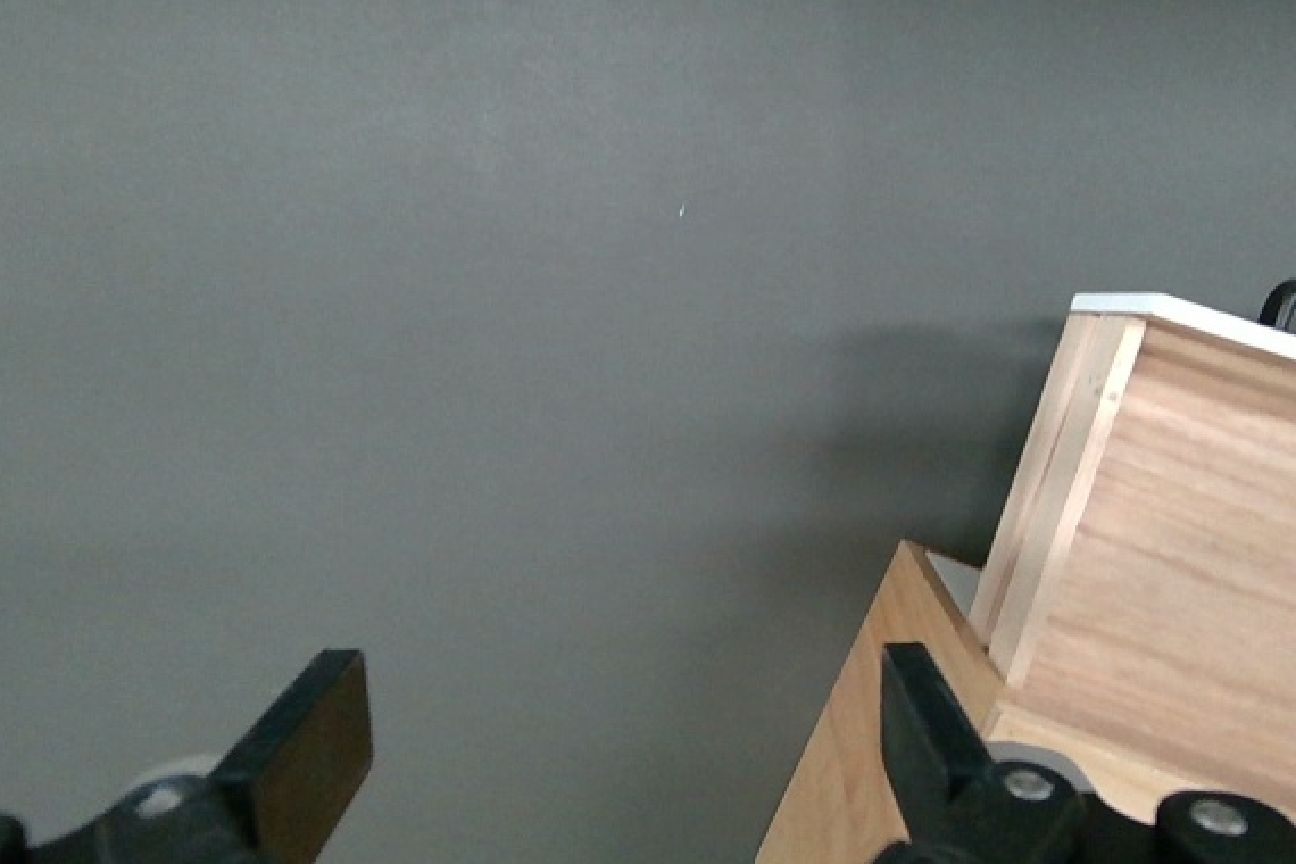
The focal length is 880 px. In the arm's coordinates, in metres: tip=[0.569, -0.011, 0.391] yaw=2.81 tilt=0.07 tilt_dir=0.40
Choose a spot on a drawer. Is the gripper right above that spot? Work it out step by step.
Drawer: at (1224, 567)
Going straight down, the gripper lands at: (703, 382)
Offset right in the picture ≈ 0.270 m
Offset up in the picture ≈ -0.083 m
Picture right, in the arm's axes = (cos(yaw), sin(yaw)) = (cos(2.81), sin(2.81)) = (-0.946, 0.326)
Picture up, in the arm's axes = (-sin(yaw), cos(yaw)) = (-0.326, -0.946)
Move = offset right × picture right + offset up × picture up = 0.270 × (-0.946, 0.326) + (-0.083) × (-0.326, -0.946) = (-0.228, 0.167) m
New position = tip + move = (0.569, -0.011) + (-0.228, 0.167) = (0.341, 0.156) m
Distance to move = √((-0.228)² + 0.167²) = 0.283 m
Lined up (within 0.02 m)? 0.283 ≥ 0.02, so no
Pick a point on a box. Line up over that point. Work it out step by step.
Box: at (860, 769)
Going straight down, the gripper lands at: (703, 382)
Offset right in the picture ≈ 0.088 m
Offset up in the picture ≈ -0.210 m
Picture right, in the arm's axes = (cos(yaw), sin(yaw)) = (cos(2.81), sin(2.81)) = (-0.946, 0.326)
Picture up, in the arm's axes = (-sin(yaw), cos(yaw)) = (-0.326, -0.946)
Move = offset right × picture right + offset up × picture up = 0.088 × (-0.946, 0.326) + (-0.210) × (-0.326, -0.946) = (-0.015, 0.227) m
New position = tip + move = (0.569, -0.011) + (-0.015, 0.227) = (0.554, 0.216) m
Distance to move = √((-0.015)² + 0.227²) = 0.227 m
Lined up already (within 0.02 m)? 0.227 ≥ 0.02, so no
